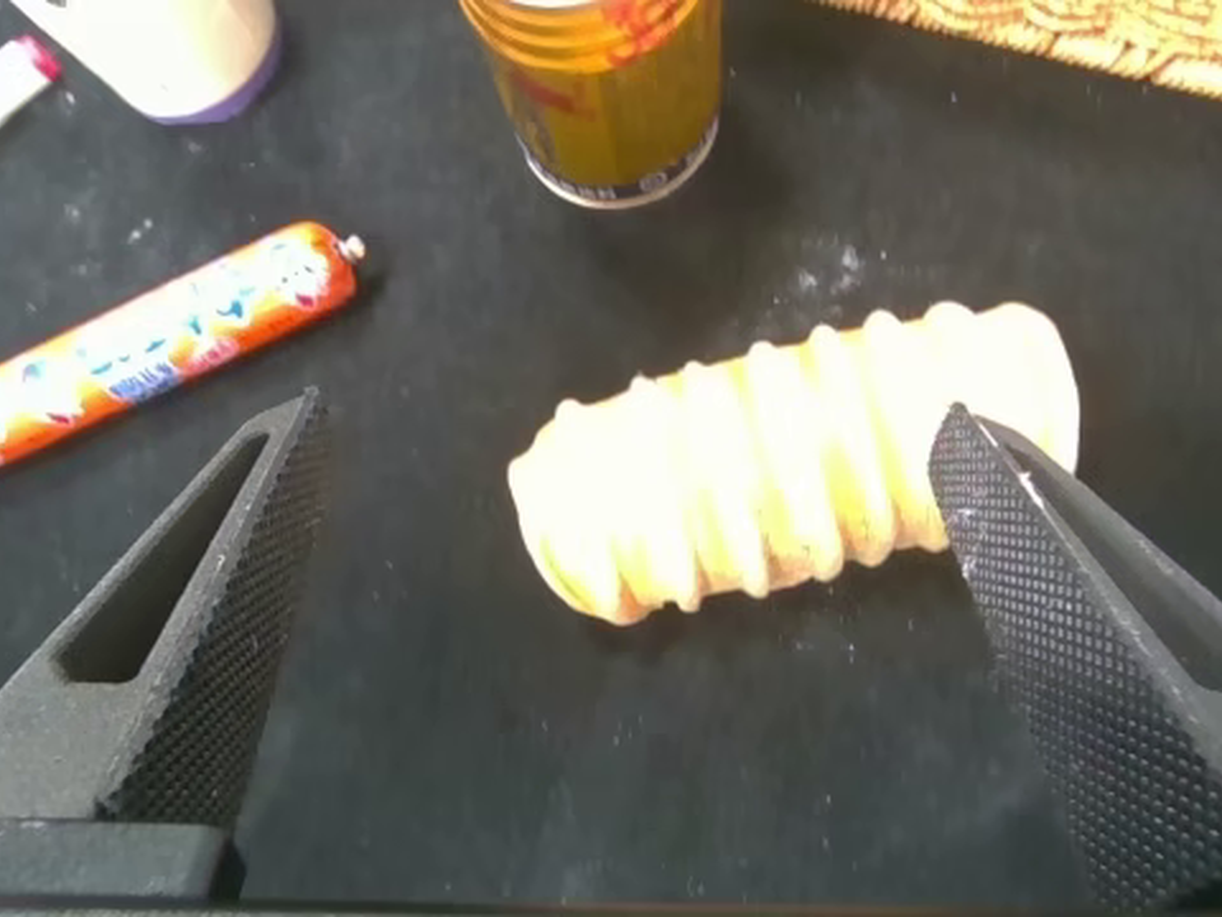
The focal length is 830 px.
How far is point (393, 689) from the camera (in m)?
0.247
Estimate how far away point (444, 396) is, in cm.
25.8
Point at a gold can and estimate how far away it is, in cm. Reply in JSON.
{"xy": [607, 64], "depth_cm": 19.2}
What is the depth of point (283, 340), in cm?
27.3
